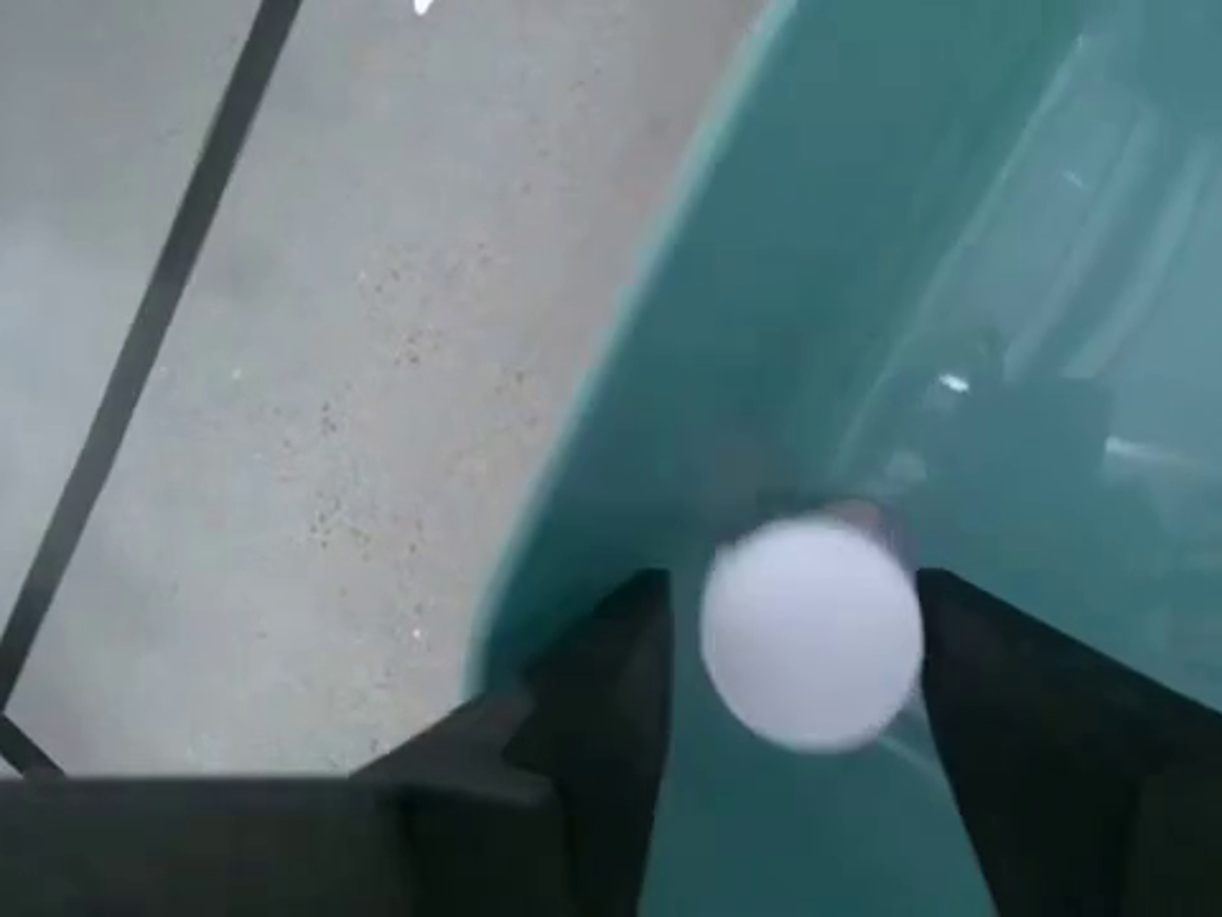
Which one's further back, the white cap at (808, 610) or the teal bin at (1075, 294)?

the teal bin

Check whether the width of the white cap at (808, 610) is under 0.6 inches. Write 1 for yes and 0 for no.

0

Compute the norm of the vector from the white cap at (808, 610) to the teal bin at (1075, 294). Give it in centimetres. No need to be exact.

8 centimetres

